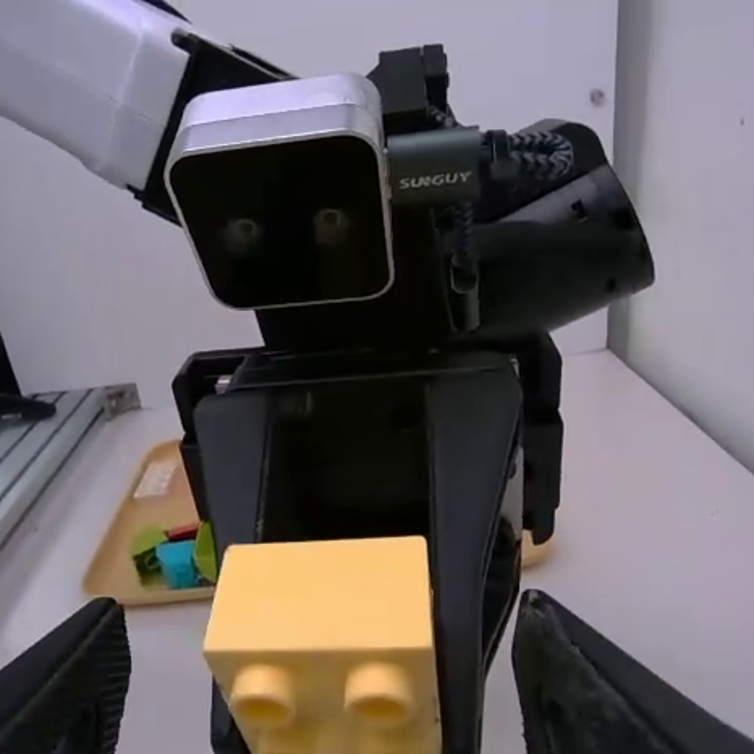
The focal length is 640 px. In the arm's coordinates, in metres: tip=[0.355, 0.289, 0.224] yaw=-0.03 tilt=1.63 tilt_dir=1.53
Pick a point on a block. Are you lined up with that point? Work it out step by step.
Block: at (321, 599)
Spot straight below the gripper: (318, 628)
Error right in the image ≈ 0.001 m
Error up in the image ≈ -0.002 m
Image right, in the arm's axes = (cos(yaw), sin(yaw)) = (cos(-0.03), sin(-0.03)) = (1.000, -0.030)
Image up, in the arm's axes = (-sin(yaw), cos(yaw)) = (0.030, 1.000)
Move = error right * image right + error up * image up = 0.001 * (1.000, -0.030) + (-0.002) * (0.030, 1.000) = (0.001, -0.002) m
New position = tip + move = (0.355, 0.289) + (0.001, -0.002) = (0.356, 0.287) m
Length of the move = sqrt(0.001^2 + (-0.002)^2) = 0.002 m
Lined up (within 0.02 m)? 0.002 < 0.02, so yes
